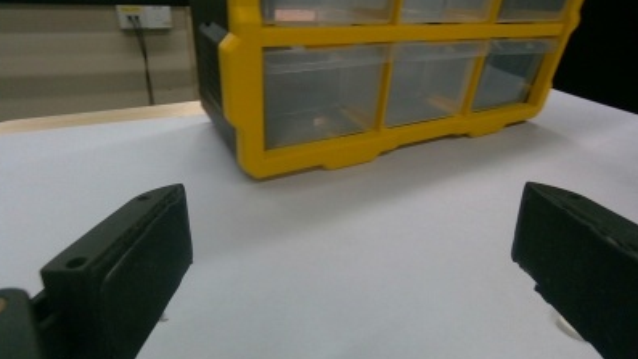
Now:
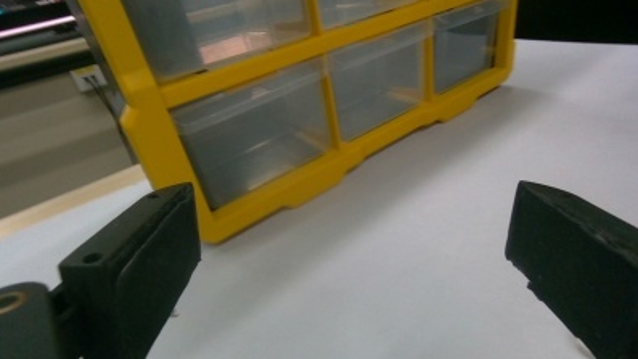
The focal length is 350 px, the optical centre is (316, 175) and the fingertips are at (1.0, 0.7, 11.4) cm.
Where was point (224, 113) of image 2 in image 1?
[303, 66]
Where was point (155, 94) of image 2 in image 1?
[257, 30]
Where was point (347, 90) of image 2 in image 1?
[396, 86]
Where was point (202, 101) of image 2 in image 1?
[289, 50]
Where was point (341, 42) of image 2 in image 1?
[412, 37]
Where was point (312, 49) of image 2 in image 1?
[387, 35]
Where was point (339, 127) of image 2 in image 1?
[385, 113]
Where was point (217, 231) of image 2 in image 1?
[263, 168]
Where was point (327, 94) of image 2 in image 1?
[385, 78]
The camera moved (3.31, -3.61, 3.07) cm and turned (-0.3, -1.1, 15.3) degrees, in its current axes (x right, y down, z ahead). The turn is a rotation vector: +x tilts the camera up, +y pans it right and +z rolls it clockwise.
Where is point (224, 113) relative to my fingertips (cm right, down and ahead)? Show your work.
In image 1: (303, 66)
Lens distortion: small
With the camera's turn undone = (303, 66) rotated by (0.3, 1.1, -15.3) degrees = (281, 71)
Shift in x = 281 - 224 = 57 px
Pixels from centre = 281 - 316 = -35 px
Depth = (focal length * move right - pixels from centre * move ahead) / shift = (350 * 3.31 - (-35) * 3.07) / 57 = (1158.5 - (-107.45)) / 57 = 1265.95 / 57 = 22.2 cm
Right of the camera = (x - centre x) * depth / focal length = (224 - 316) * 22.2 / 350 = -5.8 cm
Down from the camera = (y - centre y) * depth / focal length = (113 - 175) * 22.2 / 350 = -3.9 cm
From the fingertips = (right, down, depth) - fingertips = (-5.8, -3.9, 22.2) - (1.0, 0.7, 11.4) = (-6.8, -4.6, 10.8) cm
Is that point where the fingertips would close? no
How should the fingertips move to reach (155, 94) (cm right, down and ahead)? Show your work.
In image 1: (257, 30)
Lens distortion: small
With the camera's turn undone = (257, 30) rotated by (0.3, 1.1, -15.3) degrees = (227, 48)
Shift in x = 227 - 155 = 72 px
Pixels from centre = 227 - 316 = -89 px
Depth = (focal length * move right - pixels from centre * move ahead) / shift = (350 * 3.31 - (-89) * 3.07) / 72 = (1158.5 - (-273.23)) / 72 = 1431.73 / 72 = 19.9 cm
Right of the camera ≈ -9.3 cm
Down from the camera ≈ -4.7 cm
From the fingertips = (right, down, depth) - fingertips = (-9.3, -4.7, 19.9) - (1.0, 0.7, 11.4) = (-10.3, -5.4, 8.5) cm
Is that point where the fingertips would close? no
